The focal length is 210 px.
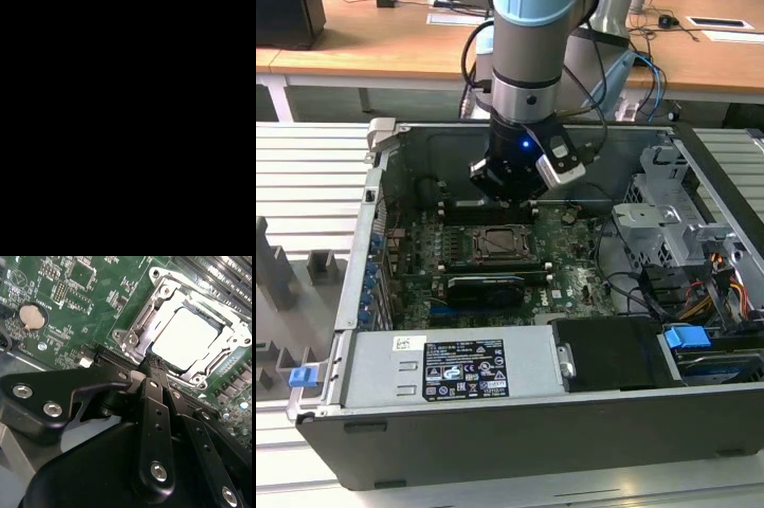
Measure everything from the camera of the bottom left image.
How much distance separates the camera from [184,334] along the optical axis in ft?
0.535

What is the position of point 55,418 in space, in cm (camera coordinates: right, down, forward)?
(-2.3, 1.2, 6.8)

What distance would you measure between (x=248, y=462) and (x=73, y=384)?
0.270ft

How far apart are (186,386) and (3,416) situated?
0.162m

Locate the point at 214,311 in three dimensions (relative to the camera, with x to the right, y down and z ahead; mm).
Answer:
(68, -55, 157)

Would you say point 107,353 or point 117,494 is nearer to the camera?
point 117,494

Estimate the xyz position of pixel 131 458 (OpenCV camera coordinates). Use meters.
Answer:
(0.002, 0.026, 0.070)

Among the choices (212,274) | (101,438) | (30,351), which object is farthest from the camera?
(30,351)

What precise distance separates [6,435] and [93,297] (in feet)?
0.410

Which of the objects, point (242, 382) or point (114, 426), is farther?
point (242, 382)

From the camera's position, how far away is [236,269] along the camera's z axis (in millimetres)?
139

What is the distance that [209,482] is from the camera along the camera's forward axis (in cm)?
6.5

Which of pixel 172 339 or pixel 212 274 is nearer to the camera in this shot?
pixel 212 274

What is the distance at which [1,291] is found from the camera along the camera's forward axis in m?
0.167

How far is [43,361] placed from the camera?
0.200 meters

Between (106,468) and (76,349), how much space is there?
14.2cm

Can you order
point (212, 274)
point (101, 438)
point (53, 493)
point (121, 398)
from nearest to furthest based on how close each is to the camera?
point (53, 493) < point (101, 438) < point (121, 398) < point (212, 274)

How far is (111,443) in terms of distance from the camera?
0.074 m

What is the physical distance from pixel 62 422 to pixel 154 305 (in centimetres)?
12.1

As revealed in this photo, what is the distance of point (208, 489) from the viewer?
64 millimetres

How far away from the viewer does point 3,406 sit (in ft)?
0.219

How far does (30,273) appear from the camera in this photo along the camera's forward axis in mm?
157

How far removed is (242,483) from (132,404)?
0.062 meters
